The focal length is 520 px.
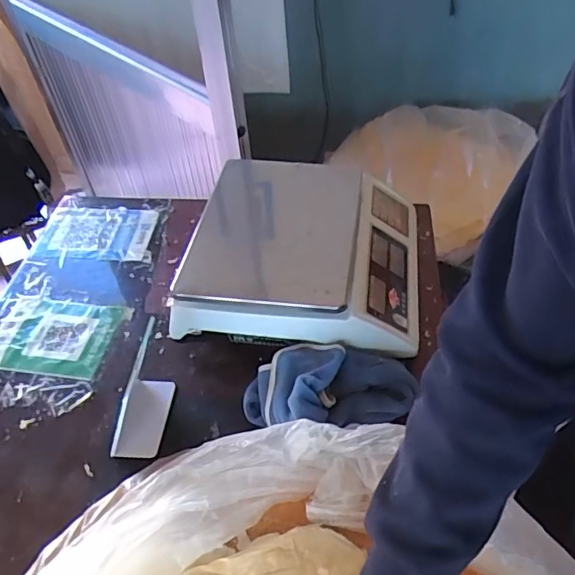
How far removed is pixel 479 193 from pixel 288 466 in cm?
86.5

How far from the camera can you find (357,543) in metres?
0.557

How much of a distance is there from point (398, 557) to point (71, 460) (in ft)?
1.452

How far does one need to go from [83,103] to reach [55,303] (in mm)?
939

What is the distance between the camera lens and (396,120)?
135.1 cm

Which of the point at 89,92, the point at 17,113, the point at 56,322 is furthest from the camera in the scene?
the point at 17,113

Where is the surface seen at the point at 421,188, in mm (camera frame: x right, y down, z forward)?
(318, -233, 1225)

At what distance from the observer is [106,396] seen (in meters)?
0.717

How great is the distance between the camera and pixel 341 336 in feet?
2.212

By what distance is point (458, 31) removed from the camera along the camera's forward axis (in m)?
1.338

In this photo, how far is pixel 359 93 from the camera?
151.9 centimetres

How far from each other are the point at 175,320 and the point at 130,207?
1.210 ft

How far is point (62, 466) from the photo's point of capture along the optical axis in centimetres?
64.8

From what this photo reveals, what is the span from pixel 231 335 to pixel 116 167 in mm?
1337

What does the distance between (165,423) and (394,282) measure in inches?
14.23

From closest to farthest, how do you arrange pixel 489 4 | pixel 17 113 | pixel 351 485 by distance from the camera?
pixel 351 485, pixel 489 4, pixel 17 113

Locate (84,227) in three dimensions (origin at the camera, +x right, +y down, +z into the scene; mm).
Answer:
(-356, -104, 955)

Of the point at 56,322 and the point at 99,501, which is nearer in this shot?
the point at 99,501

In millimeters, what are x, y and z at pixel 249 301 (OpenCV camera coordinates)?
(-47, 18, 658)

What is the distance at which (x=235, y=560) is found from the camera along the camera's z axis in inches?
21.37

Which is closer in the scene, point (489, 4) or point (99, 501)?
point (99, 501)

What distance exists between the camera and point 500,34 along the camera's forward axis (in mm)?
1346

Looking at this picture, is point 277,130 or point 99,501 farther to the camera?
point 277,130
